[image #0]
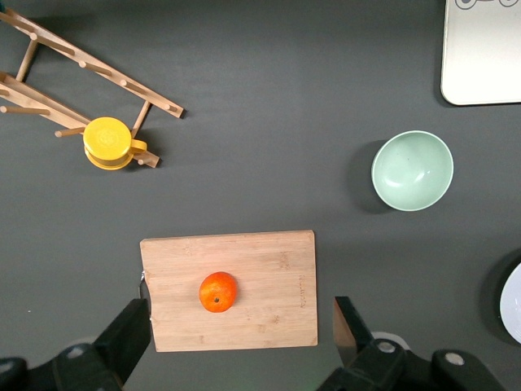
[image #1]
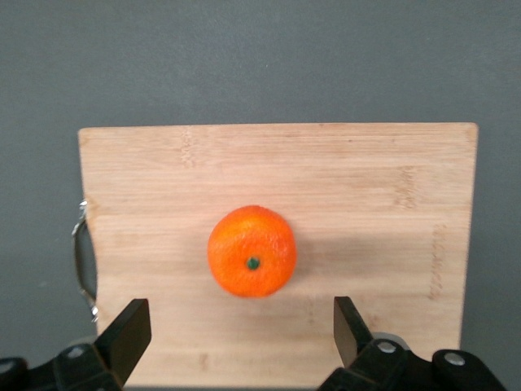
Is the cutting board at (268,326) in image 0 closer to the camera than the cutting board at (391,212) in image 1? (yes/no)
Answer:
No.
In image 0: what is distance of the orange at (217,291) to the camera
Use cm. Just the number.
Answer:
55.4
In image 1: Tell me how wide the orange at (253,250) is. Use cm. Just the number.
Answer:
6.5
